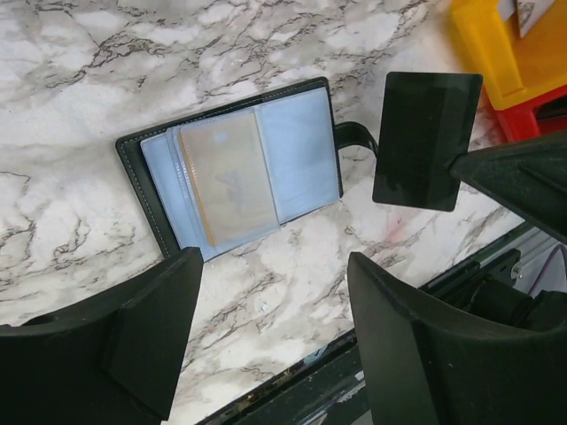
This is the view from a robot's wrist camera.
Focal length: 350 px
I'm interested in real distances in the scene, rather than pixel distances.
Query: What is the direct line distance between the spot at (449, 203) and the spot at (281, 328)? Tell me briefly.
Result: approx 19.2 centimeters
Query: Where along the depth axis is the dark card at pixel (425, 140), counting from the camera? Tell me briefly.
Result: About 21.4 centimeters.
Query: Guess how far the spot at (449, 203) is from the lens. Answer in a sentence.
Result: Its depth is about 22.5 centimeters.
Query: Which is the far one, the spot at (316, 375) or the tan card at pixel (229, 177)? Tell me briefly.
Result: The spot at (316, 375), by depth.
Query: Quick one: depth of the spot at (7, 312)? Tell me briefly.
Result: Maybe 20.8 centimeters.
